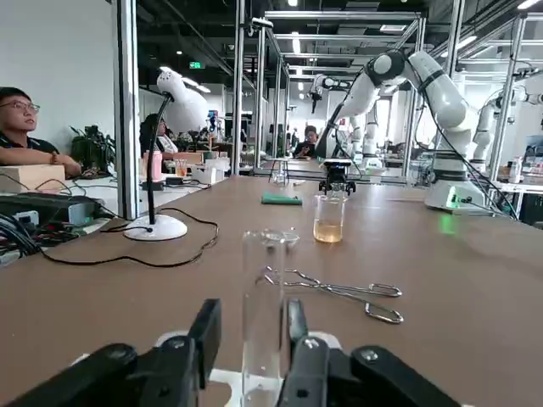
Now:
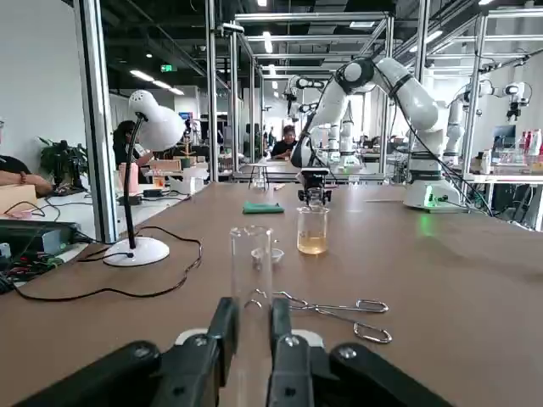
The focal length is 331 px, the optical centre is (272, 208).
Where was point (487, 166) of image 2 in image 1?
[516, 175]
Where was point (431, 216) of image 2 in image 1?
[453, 217]
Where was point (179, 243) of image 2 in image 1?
[197, 224]
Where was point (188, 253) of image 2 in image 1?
[205, 233]
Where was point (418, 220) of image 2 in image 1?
[439, 220]
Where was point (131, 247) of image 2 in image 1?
[151, 223]
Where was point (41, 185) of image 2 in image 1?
[70, 164]
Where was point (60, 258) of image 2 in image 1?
[83, 230]
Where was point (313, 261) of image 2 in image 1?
[328, 248]
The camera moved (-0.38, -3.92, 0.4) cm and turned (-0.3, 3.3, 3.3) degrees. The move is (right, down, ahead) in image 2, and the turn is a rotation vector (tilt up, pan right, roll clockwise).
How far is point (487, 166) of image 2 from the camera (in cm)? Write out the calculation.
Match in image 1: (516, 175)
Lens distortion: small
Without the rotation = (516, 175) rotated by (0.3, -3.3, -3.3) degrees = (486, 162)
Disparity in y = 162 − 166 = -4 px, too small to triangulate
Depth ≈ 260.2 cm
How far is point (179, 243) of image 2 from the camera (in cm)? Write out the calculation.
Match in image 1: (197, 224)
Lens distortion: small
Without the rotation = (197, 224) rotated by (0.3, -3.3, -3.3) degrees = (178, 227)
Disparity in y = 227 − 243 = -16 px
Pixels from centre = 227 − 208 = 19 px
Depth = (focal length × move down − pixels from centre × move ahead) ÷ disparity = (331 × (-3.92) − 19 × 0.4) ÷ (-16) = (-1297.52 − 7.6) ÷ (-16) = -1305.12 ÷ (-16) = 81.6 cm
